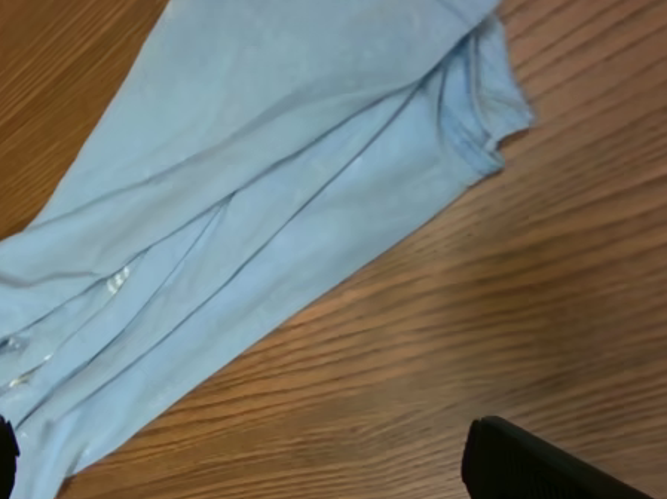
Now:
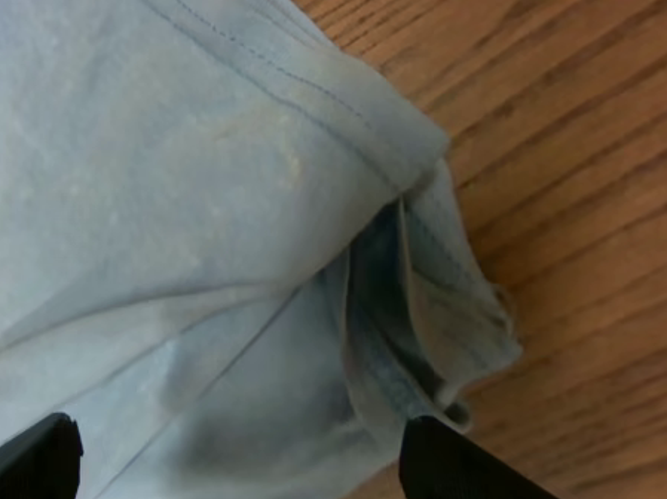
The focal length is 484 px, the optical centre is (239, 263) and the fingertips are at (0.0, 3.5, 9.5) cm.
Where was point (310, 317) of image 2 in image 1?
[417, 114]
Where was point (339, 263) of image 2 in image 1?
[436, 78]
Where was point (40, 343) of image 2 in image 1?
[261, 130]
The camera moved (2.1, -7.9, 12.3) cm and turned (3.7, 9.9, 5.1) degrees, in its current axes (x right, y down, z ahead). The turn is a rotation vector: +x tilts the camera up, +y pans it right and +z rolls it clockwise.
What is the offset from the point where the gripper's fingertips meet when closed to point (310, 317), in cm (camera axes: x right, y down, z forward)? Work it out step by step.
In image 1: (417, 114)
Lens distortion: small
Corrected for the turn = (417, 114) rotated by (-3.7, -9.9, -5.1) degrees = (313, 143)
Disparity in y = 143 - 317 = -174 px
Pixels from centre = 143 - 263 = -120 px
Depth = (focal length * move down - pixels from centre * move ahead) / disparity = (484 * (-7.9) - (-120) * 12.3) / (-174) = (-3823.6 - (-1476)) / (-174) = -2347.6 / (-174) = 13.5 cm
Right of the camera = (x - centre x) * depth / focal length = (310 - 239) * 13.5 / 484 = 2.0 cm
Down from the camera = (y - centre y) * depth / focal length = (317 - 263) * 13.5 / 484 = 1.5 cm
Offset = (right, down, depth) - fingertips = (2.0, 1.5, 13.5) - (0.0, 3.5, 9.5) = (2.0, -2.0, 4.0) cm
Is that point where the fingertips would close? no
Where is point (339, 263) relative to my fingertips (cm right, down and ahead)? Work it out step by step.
In image 1: (436, 78)
Lens distortion: small
Corrected for the turn = (436, 78) rotated by (-3.7, -9.9, -5.1) degrees = (327, 109)
Disparity in y = 109 - 263 = -154 px
Pixels from centre = 109 - 263 = -154 px
Depth = (focal length * move down - pixels from centre * move ahead) / disparity = (484 * (-7.9) - (-154) * 12.3) / (-154) = (-3823.6 - (-1894.2)) / (-154) = -1929.4 / (-154) = 12.5 cm
Right of the camera = (x - centre x) * depth / focal length = (339 - 239) * 12.5 / 484 = 2.6 cm
Down from the camera = (y - centre y) * depth / focal length = (263 - 263) * 12.5 / 484 = 0.0 cm
Offset = (right, down, depth) - fingertips = (2.6, 0.0, 12.5) - (0.0, 3.5, 9.5) = (2.6, -3.5, 3.0) cm
Is that point where the fingertips would close? no
